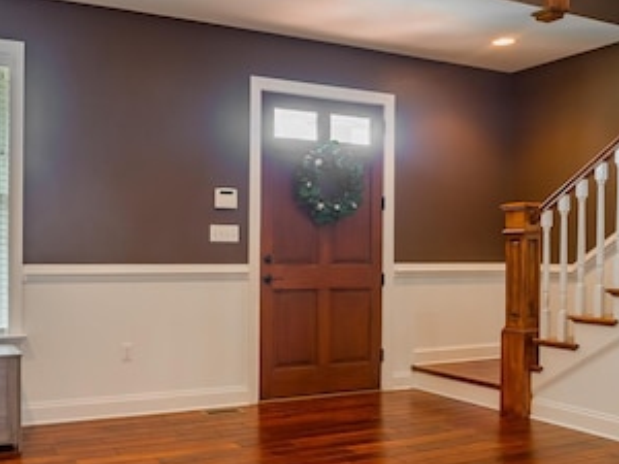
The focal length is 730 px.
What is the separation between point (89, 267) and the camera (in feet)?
15.0

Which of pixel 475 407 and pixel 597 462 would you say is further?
pixel 475 407

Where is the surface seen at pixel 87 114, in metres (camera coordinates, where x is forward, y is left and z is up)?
(4.63, 1.40, 0.74)

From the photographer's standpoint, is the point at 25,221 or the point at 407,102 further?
the point at 407,102

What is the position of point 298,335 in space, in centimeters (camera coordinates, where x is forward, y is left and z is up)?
(534, 9, -76)

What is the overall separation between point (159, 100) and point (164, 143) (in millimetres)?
284

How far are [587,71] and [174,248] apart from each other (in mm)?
3481

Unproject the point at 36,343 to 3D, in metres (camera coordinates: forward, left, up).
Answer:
(4.43, 1.68, -0.69)

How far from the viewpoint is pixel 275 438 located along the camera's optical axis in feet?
13.8

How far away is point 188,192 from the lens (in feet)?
16.2

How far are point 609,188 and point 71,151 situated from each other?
3.84 metres

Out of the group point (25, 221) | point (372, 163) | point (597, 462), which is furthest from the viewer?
point (372, 163)

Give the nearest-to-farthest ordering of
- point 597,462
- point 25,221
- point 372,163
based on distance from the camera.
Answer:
1. point 597,462
2. point 25,221
3. point 372,163

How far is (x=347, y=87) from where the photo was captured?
560 cm

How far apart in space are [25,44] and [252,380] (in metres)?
2.64

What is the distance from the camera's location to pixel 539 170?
624cm

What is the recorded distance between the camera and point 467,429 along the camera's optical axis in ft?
14.5

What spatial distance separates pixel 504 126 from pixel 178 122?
2970 mm

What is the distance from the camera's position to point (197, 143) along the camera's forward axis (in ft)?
16.3

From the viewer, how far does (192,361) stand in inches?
194

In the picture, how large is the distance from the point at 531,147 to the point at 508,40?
1.18 meters

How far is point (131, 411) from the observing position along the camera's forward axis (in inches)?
184

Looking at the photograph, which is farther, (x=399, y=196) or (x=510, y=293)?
(x=399, y=196)
